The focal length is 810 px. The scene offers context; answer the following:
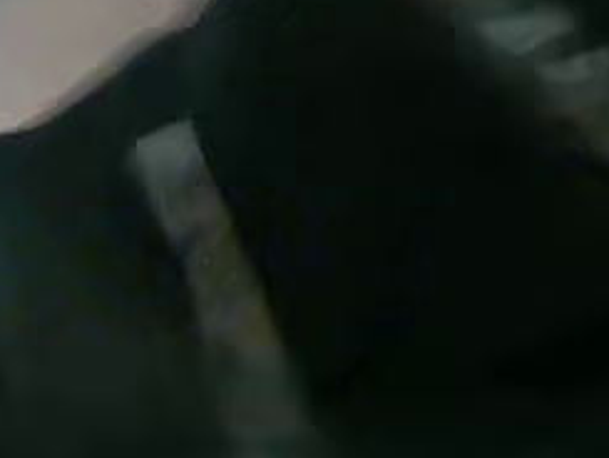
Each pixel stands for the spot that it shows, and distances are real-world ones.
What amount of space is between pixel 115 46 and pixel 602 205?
17.5cm

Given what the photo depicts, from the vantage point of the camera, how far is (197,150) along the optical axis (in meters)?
0.169

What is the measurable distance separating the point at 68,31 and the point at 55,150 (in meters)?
0.112

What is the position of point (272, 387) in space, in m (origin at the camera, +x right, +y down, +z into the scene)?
(-0.006, 0.028, 0.147)

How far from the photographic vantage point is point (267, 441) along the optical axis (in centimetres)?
14.3

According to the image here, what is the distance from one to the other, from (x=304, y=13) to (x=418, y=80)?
3.3cm

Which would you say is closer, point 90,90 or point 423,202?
point 423,202

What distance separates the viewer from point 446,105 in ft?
0.498

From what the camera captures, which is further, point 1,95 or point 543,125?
point 1,95

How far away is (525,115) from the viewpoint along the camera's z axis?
5.77 inches

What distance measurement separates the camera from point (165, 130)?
17.3 centimetres

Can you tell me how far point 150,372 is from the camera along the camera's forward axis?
0.489 ft

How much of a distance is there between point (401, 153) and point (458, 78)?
0.018 meters

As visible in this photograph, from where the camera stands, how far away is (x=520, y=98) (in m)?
0.147

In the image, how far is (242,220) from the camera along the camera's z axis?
0.159m

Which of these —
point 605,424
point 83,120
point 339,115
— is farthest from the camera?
point 83,120

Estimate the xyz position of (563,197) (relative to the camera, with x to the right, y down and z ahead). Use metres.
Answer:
(0.045, -0.006, 0.143)

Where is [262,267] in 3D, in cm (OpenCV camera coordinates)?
(-0.8, 0.7, 15.4)

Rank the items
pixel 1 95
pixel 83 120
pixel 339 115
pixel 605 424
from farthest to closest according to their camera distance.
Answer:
pixel 1 95 → pixel 83 120 → pixel 339 115 → pixel 605 424

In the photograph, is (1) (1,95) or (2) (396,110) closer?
(2) (396,110)

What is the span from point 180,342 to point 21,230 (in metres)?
0.041

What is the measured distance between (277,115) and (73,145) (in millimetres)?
47

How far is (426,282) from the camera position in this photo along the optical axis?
145 mm
